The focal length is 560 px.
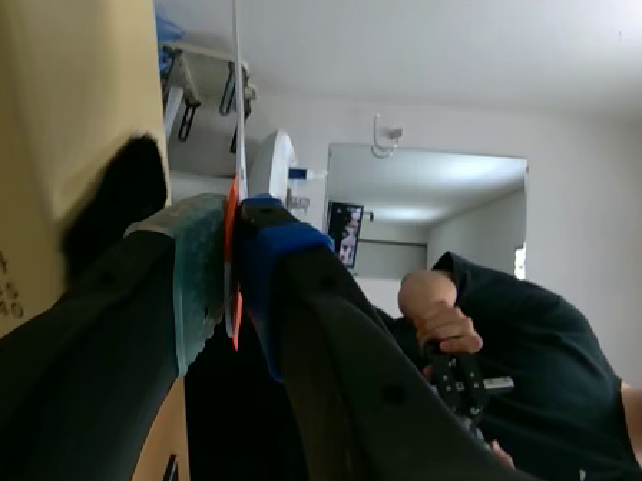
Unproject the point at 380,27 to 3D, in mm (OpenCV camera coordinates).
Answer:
(192, -693, 1793)

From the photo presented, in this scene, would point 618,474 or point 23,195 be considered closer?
point 23,195

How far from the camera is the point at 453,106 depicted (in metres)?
2.377

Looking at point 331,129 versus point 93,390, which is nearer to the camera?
point 93,390

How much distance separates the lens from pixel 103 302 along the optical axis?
7.9 cm

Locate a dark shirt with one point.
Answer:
(522,368)

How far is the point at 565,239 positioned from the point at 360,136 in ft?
3.130

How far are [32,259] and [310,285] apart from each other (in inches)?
3.89

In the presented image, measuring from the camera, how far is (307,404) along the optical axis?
3.45 inches

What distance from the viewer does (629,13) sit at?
1.578 metres

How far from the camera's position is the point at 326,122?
2.454 metres

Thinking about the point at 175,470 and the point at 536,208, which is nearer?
the point at 175,470

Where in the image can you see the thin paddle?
[237, 76]

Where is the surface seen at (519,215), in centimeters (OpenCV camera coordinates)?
(84.3, -11.1, 244.0)

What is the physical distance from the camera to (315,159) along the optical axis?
2.473 metres

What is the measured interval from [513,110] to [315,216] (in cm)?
94.7

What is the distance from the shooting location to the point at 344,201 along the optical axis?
9.754ft

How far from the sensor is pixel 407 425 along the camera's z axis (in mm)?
64
